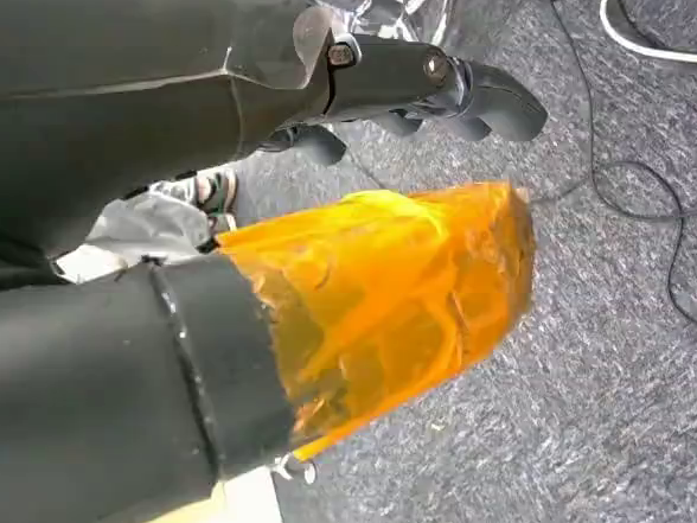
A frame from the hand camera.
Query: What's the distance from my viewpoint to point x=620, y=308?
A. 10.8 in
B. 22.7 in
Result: B
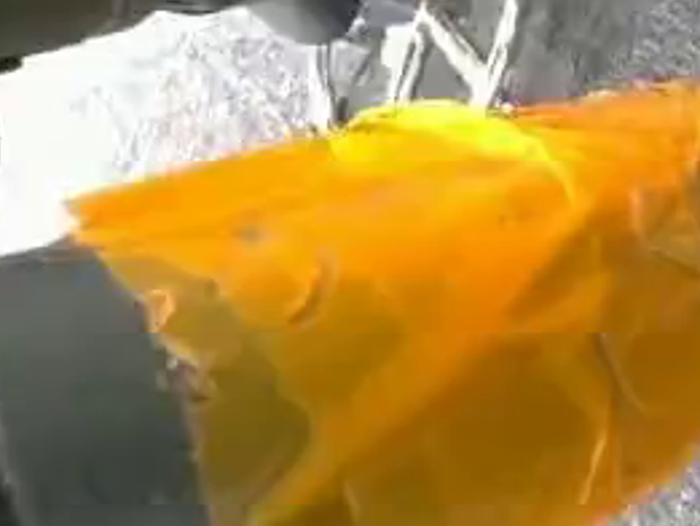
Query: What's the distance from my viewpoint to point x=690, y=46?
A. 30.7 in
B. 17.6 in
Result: A
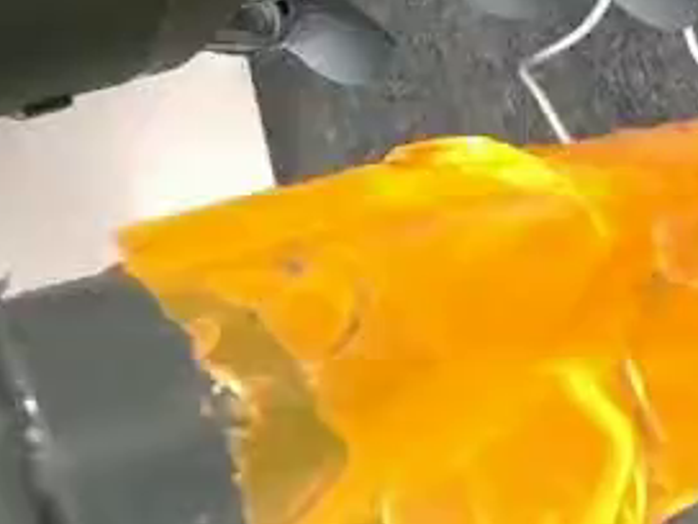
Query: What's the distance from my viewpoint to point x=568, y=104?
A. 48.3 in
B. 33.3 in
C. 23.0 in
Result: B
